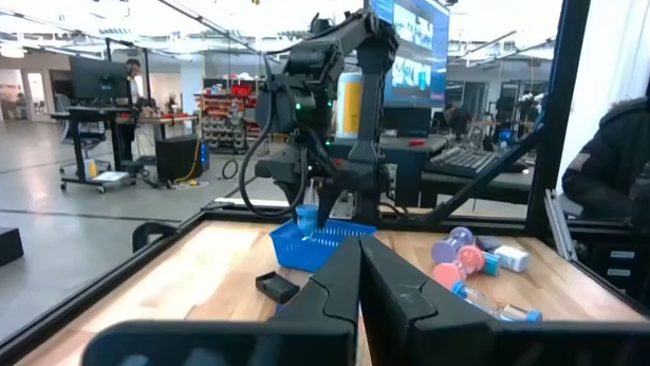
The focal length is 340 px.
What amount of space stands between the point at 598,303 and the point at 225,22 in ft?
17.682

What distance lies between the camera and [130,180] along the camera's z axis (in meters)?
4.191

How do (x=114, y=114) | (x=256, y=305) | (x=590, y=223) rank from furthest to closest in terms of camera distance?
(x=114, y=114) > (x=590, y=223) > (x=256, y=305)

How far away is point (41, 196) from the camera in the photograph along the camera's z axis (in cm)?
370.7

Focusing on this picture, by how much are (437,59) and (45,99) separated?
5.964 m

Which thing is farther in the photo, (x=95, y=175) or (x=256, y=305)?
(x=95, y=175)

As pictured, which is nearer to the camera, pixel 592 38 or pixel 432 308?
pixel 432 308

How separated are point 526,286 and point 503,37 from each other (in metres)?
4.962

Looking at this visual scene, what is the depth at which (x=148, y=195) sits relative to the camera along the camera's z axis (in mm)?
3887

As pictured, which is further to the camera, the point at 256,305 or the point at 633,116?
the point at 633,116

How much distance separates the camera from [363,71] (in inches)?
27.68

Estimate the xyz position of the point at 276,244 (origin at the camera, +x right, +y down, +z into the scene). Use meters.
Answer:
(-0.077, 0.098, 0.543)

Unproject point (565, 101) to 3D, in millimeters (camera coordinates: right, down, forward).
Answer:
(466, -158, 654)

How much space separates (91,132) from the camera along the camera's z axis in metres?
4.012

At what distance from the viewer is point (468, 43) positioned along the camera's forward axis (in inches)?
180.45

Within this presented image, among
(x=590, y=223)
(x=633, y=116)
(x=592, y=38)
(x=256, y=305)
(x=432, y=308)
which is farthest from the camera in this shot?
(x=592, y=38)

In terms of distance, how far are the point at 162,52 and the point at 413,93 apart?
4864 millimetres

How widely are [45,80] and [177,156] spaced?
267.7cm

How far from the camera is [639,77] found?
3.288 metres

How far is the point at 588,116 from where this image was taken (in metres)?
3.405

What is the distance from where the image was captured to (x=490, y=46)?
4.591 m

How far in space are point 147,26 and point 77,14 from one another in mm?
903

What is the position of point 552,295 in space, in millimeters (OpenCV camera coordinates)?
(333, 165, 491)
